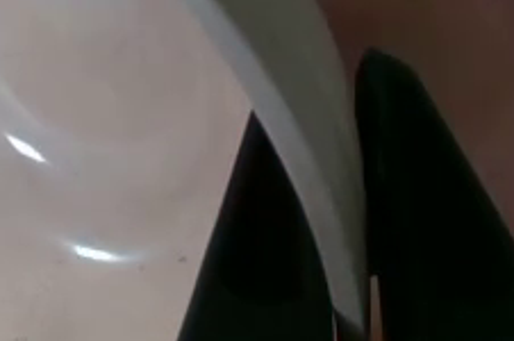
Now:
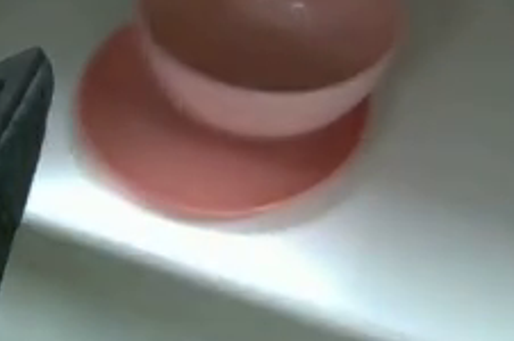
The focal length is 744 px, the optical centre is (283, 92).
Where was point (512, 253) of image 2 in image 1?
out of view
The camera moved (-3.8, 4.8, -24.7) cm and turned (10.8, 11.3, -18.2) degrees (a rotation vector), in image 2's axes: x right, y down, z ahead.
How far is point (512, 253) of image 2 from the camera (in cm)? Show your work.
In image 1: out of view, so can't triangulate
Depth by eye: about 37.5 cm
